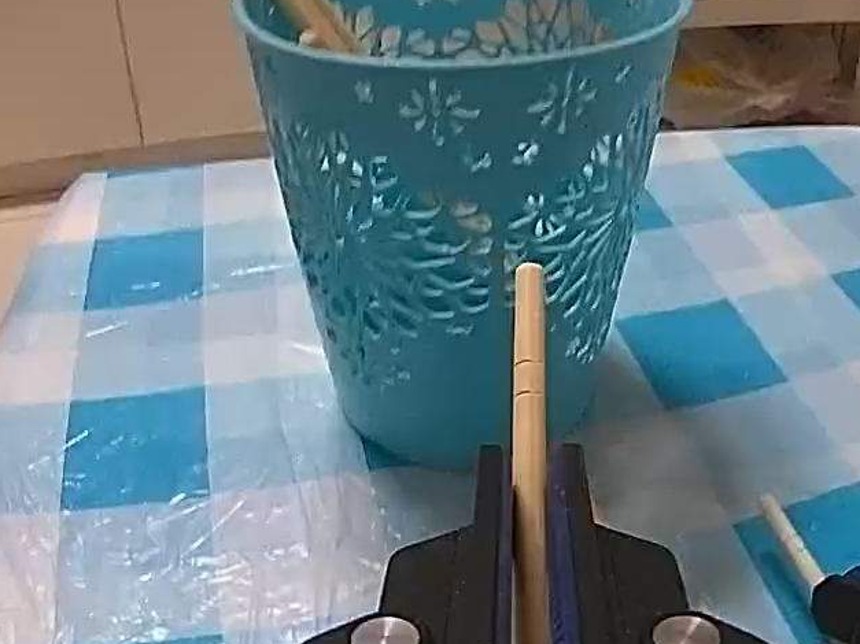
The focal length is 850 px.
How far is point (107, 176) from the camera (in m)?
0.43
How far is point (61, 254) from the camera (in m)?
0.38
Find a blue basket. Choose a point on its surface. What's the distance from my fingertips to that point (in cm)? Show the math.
Where the fingertips would meet: at (513, 477), depth ≈ 13.1 cm
Blue basket: at (487, 130), depth ≈ 20.2 cm
Forward = object depth - fingertip depth = 20.2 - 13.1 = 7.1 cm
Right of the fingertips ≈ -0.6 cm
Down from the fingertips ≈ -6.5 cm
Distance = √(forward² + right² + down²) = √(7.1² + (-0.6)² + (-6.5)²) = 9.6 cm
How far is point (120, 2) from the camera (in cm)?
106.6
